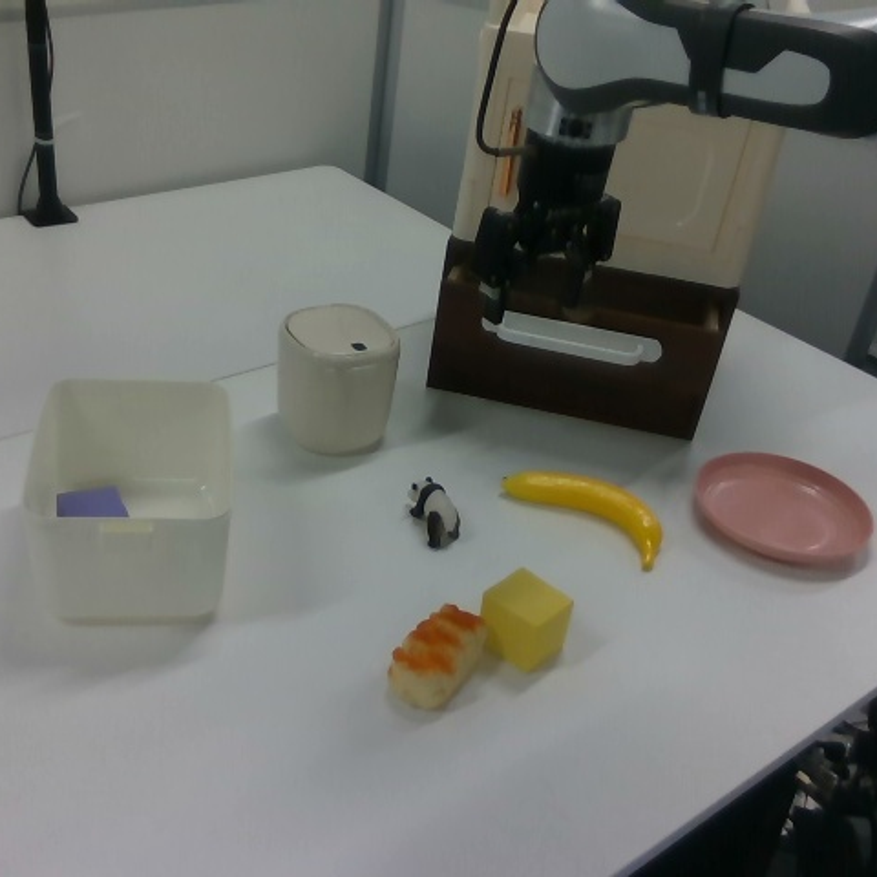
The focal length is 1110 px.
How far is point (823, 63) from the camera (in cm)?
63.6
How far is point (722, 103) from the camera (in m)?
0.686
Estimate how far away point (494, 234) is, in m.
0.933
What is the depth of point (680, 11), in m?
0.690
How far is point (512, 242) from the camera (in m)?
0.975
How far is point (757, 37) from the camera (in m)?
0.660
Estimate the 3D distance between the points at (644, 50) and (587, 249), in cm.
29.2
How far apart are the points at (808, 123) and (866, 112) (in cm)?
3.3
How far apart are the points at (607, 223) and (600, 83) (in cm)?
26.7
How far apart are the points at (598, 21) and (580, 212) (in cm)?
25.9
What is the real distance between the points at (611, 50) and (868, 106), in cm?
16.9
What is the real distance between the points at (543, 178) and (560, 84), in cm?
16.0
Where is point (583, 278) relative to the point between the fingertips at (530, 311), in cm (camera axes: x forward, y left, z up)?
0.0, -4.8, 3.0
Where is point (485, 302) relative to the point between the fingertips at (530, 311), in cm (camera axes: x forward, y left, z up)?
-3.6, 4.6, 0.4
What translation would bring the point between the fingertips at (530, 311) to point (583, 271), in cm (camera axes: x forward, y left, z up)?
0.0, -4.9, 3.7
